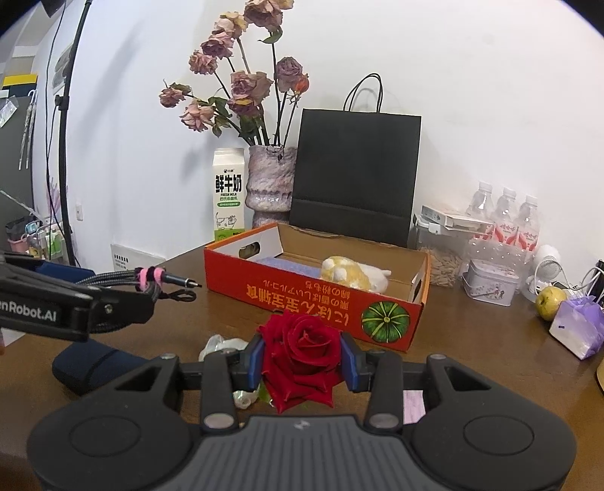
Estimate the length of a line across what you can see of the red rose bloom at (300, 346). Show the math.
Physical size ≈ 4.3 cm
Edges: (297, 313), (305, 400)
Size in pixels = sqrt((305 - 297)^2 + (400 - 313)^2) = 87 px
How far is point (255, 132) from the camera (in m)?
0.564
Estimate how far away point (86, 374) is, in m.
0.196
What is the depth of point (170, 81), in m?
0.715
